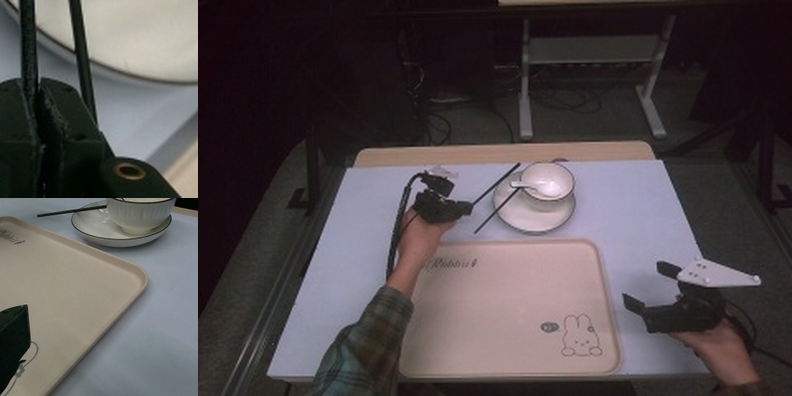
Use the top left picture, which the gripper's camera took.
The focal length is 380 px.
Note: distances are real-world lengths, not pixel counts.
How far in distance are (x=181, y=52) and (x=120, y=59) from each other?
0.125 ft

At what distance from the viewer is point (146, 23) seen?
22.8cm

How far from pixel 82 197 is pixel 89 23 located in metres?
0.145

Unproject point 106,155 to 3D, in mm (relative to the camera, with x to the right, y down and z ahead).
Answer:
(1, 12, 81)

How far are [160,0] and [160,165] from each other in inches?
4.07

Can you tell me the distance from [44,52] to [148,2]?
7.6 cm

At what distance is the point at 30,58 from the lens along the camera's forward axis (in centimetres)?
10.6

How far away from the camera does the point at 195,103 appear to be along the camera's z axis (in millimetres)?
217

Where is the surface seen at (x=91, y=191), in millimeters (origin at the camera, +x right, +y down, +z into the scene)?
(-2, 19, 79)

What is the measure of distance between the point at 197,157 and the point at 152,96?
0.119ft

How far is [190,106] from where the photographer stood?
215 mm

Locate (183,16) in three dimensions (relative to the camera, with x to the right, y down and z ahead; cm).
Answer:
(4.7, -4.8, 23.8)

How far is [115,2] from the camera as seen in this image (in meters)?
0.227

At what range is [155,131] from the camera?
0.201 metres

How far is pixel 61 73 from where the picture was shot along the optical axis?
19.6 cm

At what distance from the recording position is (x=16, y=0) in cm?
19.1

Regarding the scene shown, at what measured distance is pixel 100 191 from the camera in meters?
0.075

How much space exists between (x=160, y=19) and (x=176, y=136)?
71mm
